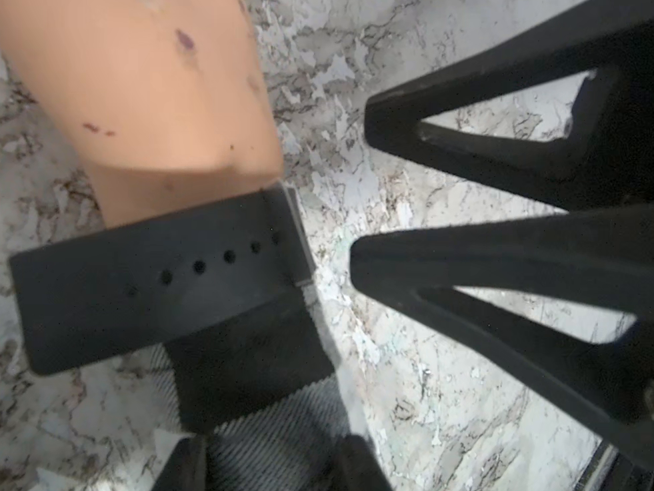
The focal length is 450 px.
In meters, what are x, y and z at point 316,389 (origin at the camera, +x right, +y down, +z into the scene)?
(-0.003, 0.027, 0.095)

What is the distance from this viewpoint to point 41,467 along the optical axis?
0.110 metres

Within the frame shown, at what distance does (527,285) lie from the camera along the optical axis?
0.087 metres

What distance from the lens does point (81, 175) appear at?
116 mm

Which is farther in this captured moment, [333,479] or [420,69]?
[420,69]

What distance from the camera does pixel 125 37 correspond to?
7.9cm

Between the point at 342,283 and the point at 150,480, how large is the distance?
9.3 cm

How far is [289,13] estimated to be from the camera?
0.167 m

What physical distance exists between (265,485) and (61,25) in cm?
8.9

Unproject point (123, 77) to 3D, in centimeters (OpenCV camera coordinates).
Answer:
(-4.0, -3.1, 8.1)

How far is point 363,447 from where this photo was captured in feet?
0.311

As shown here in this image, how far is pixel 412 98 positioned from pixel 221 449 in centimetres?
8.2

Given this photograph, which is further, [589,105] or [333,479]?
[589,105]

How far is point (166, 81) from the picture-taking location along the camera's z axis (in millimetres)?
85

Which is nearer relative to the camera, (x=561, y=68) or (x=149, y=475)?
(x=561, y=68)

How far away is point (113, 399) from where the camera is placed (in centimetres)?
12.3
